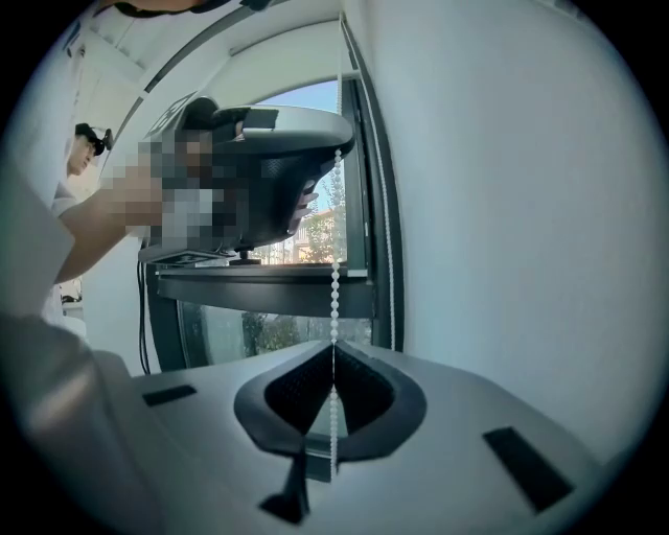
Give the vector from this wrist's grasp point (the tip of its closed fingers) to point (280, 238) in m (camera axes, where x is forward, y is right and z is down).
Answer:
(0.029, -0.042, -0.077)

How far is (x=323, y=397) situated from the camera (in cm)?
8.9

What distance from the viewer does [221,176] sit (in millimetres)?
89

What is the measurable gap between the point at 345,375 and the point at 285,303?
8.88 inches

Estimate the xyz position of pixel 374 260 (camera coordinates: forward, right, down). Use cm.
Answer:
(24.7, 6.2, -0.7)

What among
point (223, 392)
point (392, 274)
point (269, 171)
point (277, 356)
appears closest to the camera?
point (223, 392)

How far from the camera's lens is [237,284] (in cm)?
30.9

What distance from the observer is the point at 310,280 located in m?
0.278

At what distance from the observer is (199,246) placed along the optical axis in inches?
3.41

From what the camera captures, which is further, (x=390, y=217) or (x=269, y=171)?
(x=390, y=217)

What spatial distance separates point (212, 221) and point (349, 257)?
7.82 inches

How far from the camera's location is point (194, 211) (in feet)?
0.261

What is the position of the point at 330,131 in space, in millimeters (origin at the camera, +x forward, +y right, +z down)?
(86, -3, -89)

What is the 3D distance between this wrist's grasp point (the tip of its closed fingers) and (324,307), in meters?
0.170

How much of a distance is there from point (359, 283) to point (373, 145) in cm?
23.9

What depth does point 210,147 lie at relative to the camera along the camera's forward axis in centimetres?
7.3

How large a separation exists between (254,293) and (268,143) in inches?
11.28

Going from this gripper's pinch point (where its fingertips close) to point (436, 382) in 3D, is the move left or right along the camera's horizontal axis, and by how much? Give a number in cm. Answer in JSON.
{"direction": "right", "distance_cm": 4.9}

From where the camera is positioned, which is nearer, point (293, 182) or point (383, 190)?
point (293, 182)

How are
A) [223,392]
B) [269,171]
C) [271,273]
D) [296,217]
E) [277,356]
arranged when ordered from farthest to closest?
[271,273] > [296,217] > [269,171] > [277,356] > [223,392]

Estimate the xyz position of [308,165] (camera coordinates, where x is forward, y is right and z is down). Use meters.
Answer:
(0.106, -0.020, -0.074)

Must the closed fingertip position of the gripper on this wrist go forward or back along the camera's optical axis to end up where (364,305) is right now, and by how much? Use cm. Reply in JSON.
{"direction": "forward", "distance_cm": 15.7}

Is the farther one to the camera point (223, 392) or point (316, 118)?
point (316, 118)

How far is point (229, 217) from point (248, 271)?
22.5cm

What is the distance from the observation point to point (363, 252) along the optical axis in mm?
252

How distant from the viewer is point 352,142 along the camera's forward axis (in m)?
0.097

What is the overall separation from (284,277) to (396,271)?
195 mm
